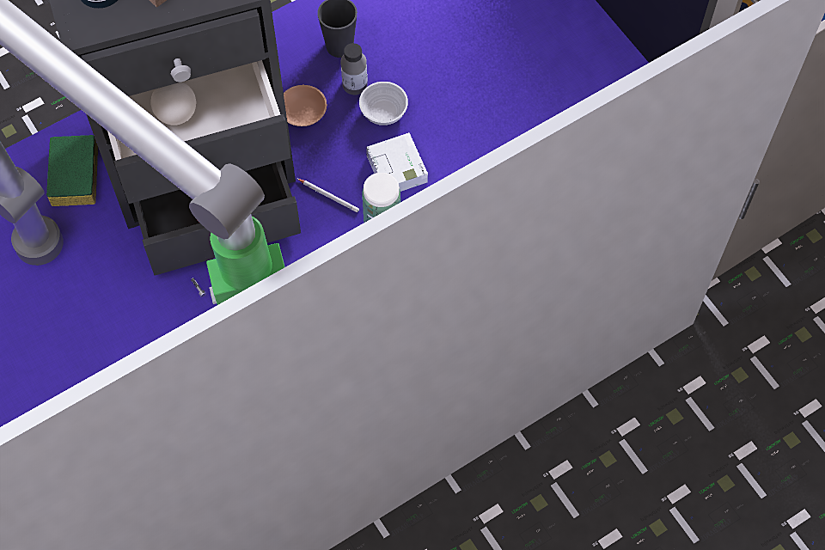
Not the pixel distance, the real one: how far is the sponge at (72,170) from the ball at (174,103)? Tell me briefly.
About 36 cm apart.
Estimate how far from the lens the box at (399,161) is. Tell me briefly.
Maybe 245 cm.
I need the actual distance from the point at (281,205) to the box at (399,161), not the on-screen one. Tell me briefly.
approx 24 cm
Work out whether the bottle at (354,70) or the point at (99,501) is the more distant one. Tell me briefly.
The bottle at (354,70) is deeper.
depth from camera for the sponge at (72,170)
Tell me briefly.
Around 243 cm.
